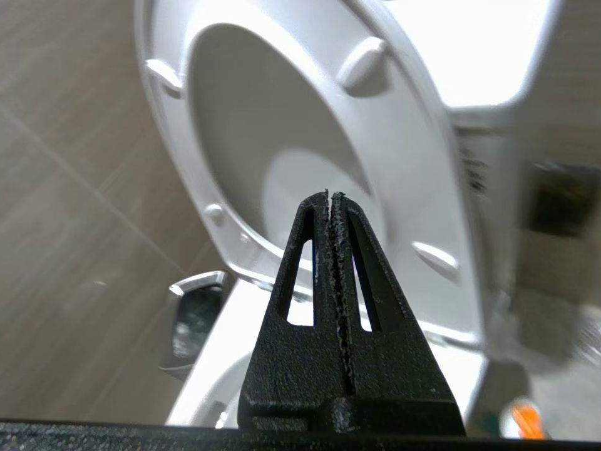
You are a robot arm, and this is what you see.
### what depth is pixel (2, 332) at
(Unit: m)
0.698 meters

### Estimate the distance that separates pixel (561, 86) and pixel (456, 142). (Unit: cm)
32.9 centimeters

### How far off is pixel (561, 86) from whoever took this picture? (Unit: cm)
52.6 centimeters

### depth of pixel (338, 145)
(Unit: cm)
39.9 centimeters

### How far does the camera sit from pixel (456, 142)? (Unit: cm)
31.1 centimeters

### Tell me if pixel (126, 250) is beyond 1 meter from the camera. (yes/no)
No

